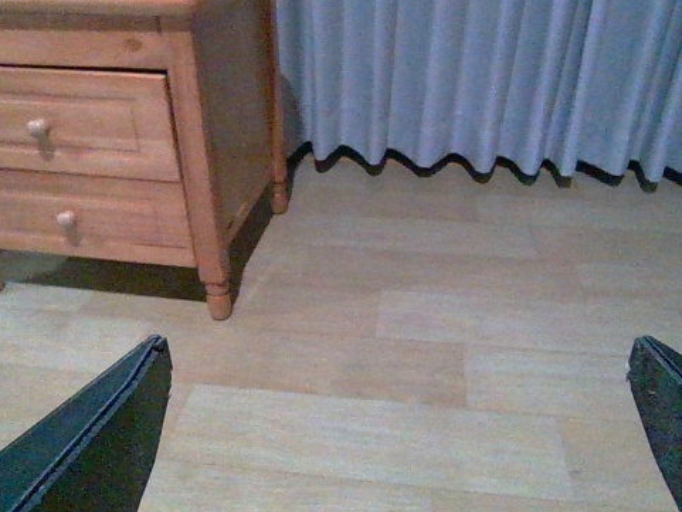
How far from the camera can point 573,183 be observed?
1.32 m

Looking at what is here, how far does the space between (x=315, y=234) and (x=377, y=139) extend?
295mm

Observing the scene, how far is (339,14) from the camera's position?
113.5 cm

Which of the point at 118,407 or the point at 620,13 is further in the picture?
the point at 620,13

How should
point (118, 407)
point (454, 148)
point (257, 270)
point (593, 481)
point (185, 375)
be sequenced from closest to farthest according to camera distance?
point (118, 407) < point (593, 481) < point (185, 375) < point (257, 270) < point (454, 148)

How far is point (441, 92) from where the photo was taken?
1.21 meters

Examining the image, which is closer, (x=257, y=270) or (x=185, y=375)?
(x=185, y=375)

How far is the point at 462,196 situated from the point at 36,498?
1256 millimetres

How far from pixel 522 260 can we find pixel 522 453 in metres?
0.44

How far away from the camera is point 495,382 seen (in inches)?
32.30

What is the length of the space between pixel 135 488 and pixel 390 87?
3.962ft

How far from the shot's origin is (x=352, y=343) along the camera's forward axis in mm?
887

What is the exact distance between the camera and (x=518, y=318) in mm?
933

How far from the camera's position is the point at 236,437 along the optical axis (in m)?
0.75

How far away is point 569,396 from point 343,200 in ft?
2.13

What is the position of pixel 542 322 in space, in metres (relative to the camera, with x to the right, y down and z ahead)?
(0.329, 0.109, 0.923)

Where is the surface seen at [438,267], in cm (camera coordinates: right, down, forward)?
(18.2, 2.0, 105.0)

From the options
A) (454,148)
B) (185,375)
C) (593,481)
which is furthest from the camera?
(454,148)

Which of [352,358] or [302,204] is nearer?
[352,358]

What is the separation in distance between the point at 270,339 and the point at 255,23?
513mm

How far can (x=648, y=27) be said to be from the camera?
3.524 feet

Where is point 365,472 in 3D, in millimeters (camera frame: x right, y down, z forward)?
(30, 264, 699)

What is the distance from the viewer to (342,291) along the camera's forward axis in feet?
3.27
